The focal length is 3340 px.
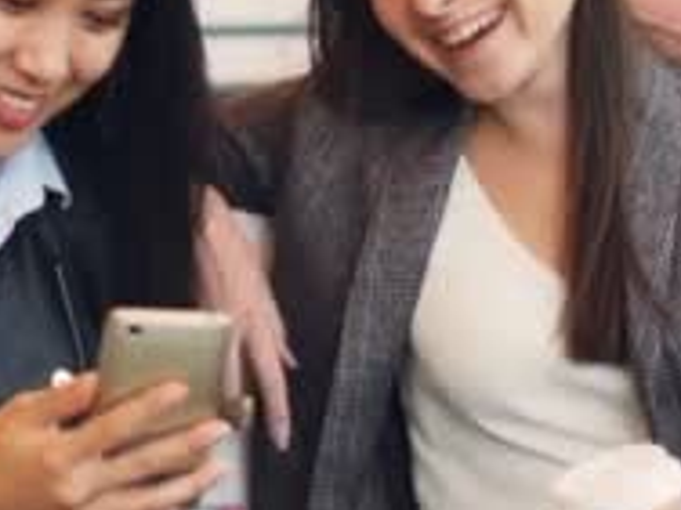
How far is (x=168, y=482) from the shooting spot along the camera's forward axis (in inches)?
82.3

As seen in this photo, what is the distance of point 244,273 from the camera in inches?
106

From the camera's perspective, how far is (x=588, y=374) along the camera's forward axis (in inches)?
103

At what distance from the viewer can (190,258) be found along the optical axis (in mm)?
2547

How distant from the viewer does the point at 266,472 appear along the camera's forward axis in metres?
2.81

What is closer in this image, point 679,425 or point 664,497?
point 664,497

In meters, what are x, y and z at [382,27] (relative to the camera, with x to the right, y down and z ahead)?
(0.03, -0.19, 2.72)

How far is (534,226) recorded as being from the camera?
269 cm

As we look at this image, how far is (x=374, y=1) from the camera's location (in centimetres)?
262

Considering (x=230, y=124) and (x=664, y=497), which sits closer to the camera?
(x=664, y=497)

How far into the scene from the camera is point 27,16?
234 centimetres

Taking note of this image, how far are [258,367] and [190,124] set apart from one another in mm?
265

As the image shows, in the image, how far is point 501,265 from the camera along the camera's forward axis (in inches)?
105

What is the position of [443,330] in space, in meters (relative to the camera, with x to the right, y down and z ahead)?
(0.08, 0.06, 2.65)

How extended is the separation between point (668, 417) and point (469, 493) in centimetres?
17

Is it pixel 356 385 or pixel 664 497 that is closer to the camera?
pixel 664 497

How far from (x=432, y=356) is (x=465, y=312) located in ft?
0.14

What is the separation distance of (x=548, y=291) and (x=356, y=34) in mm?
275

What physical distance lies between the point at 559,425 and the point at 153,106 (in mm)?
409

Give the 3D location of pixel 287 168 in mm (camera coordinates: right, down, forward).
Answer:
(-44, -73, 2790)

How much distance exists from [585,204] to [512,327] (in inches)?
4.4
